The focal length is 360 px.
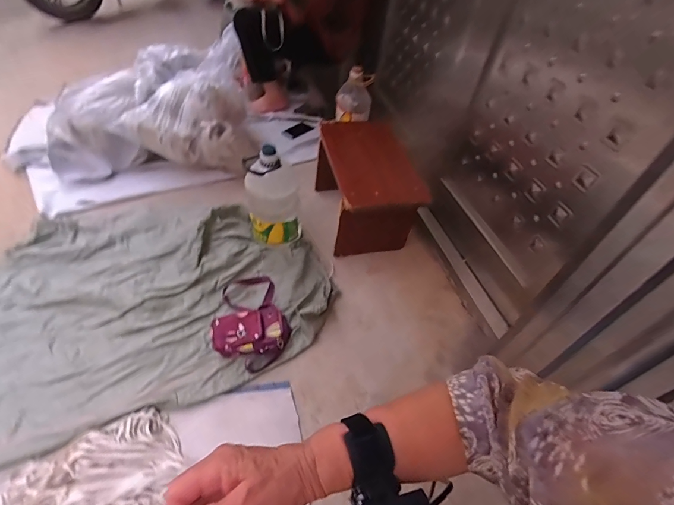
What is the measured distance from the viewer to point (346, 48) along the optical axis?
1736mm

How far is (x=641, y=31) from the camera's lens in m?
0.718

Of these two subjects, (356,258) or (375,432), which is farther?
(356,258)

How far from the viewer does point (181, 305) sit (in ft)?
3.309

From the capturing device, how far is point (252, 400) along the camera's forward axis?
2.826 ft

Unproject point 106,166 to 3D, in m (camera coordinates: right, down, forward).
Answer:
(-0.905, -0.339, 1.381)

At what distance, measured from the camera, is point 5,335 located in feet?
2.963

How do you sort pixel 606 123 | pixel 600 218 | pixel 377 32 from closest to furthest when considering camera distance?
pixel 606 123, pixel 600 218, pixel 377 32

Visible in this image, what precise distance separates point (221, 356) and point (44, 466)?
39.1cm

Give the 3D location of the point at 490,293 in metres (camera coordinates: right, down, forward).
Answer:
(0.464, 0.125, 1.107)

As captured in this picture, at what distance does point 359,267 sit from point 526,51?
0.742 meters

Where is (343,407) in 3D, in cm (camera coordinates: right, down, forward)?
(1.6, 37.0, 86.6)

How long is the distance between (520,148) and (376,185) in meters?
0.386

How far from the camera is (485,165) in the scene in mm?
1092

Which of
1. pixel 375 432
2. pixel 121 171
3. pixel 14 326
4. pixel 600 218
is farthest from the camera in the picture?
pixel 121 171

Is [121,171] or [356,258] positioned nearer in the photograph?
[356,258]

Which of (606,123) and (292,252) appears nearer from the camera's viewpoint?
(606,123)

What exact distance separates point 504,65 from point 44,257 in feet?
4.709

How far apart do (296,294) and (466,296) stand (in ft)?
1.703

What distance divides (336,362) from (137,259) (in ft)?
2.231

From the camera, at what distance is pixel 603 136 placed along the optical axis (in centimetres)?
73.9

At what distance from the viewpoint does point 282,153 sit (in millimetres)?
1751

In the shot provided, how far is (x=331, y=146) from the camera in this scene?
45.95 inches
